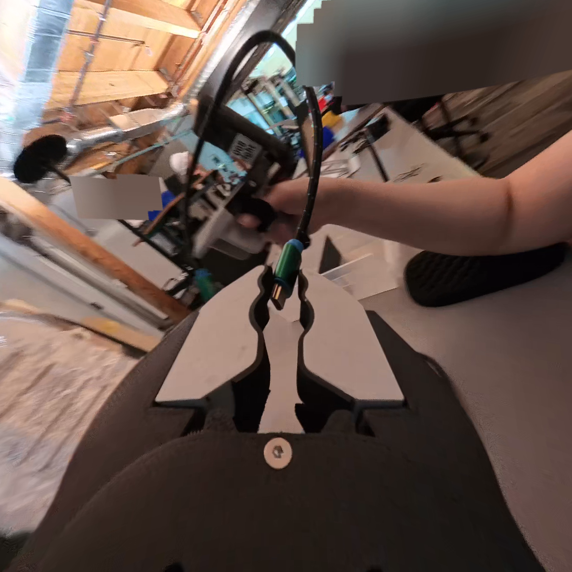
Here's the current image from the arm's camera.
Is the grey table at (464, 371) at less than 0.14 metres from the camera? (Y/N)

N

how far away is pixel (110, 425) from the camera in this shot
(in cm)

5.7 centimetres

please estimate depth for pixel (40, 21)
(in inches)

67.9 inches

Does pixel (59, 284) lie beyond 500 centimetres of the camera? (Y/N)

N

